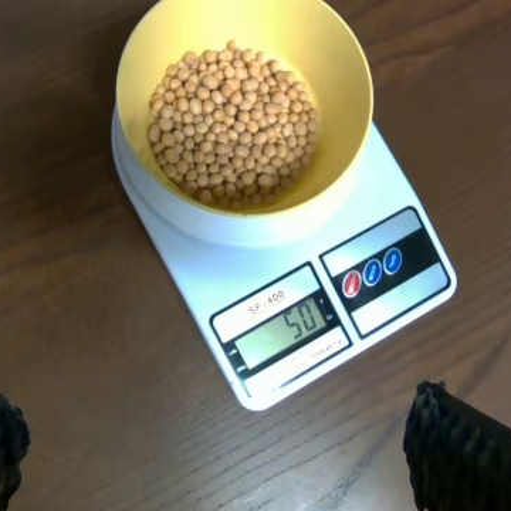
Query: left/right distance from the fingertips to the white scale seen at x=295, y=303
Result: right: 1.8 inches
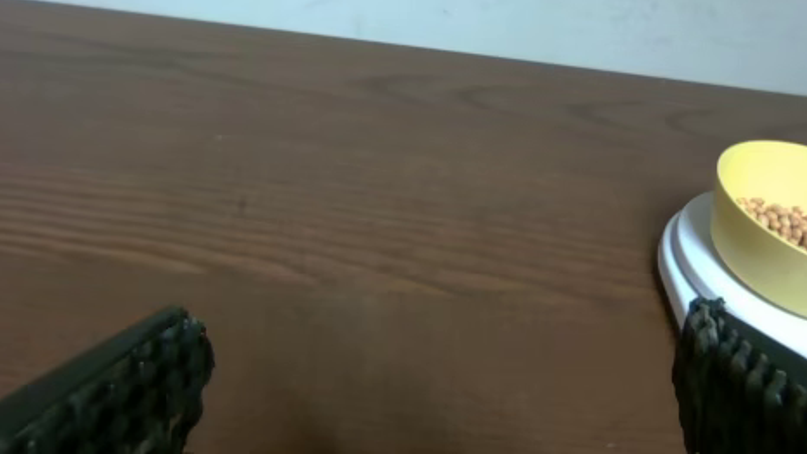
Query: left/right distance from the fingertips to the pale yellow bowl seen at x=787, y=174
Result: right: 8.5 inches
